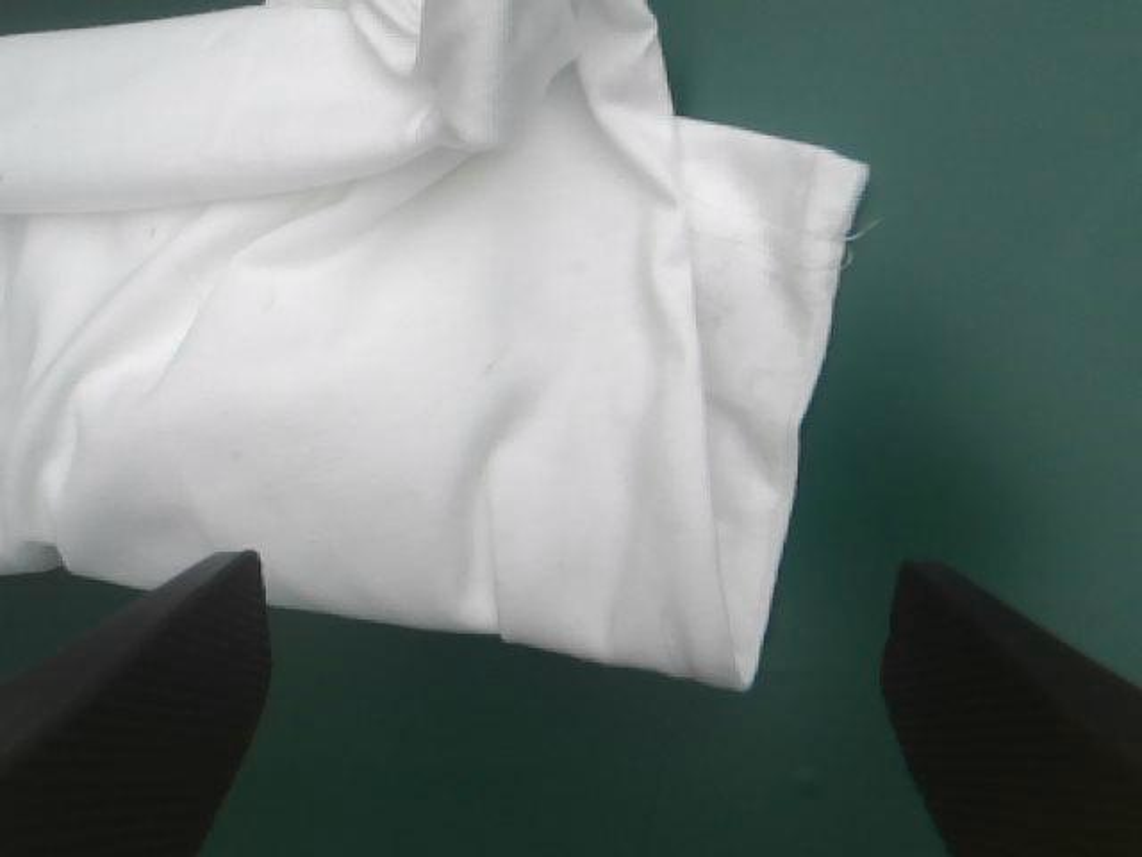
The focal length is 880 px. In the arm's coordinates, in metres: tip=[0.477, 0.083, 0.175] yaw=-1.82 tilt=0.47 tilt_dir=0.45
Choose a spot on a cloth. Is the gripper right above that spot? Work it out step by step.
Cloth: pixel (389, 299)
Where the gripper would land: (672, 538)
Offset right in the picture ≈ -0.069 m
Offset up in the picture ≈ 0.052 m
Picture right, in the arm's axes = (cos(yaw), sin(yaw)) = (cos(-1.82), sin(-1.82)) = (-0.247, -0.969)
Picture up, in the arm's axes = (-sin(yaw), cos(yaw)) = (0.969, -0.247)
Move = offset right × picture right + offset up × picture up = -0.069 × (-0.247, -0.969) + 0.052 × (0.969, -0.247) = (0.067, 0.054) m
New position = tip + move = (0.477, 0.083) + (0.067, 0.054) = (0.544, 0.137) m
Distance to move = √(0.067² + 0.054²) = 0.086 m
Lined up (within 0.02 m)? 0.086 ≥ 0.02, so no
